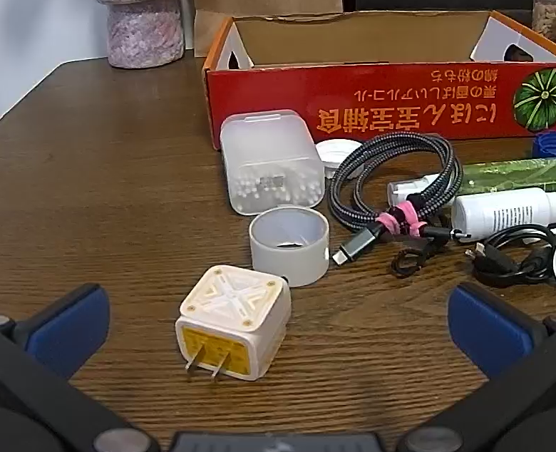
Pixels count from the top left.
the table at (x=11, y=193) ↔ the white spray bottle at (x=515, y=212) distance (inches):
15.2
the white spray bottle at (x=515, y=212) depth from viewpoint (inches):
12.0
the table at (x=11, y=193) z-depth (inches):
16.1
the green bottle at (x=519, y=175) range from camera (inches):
13.1
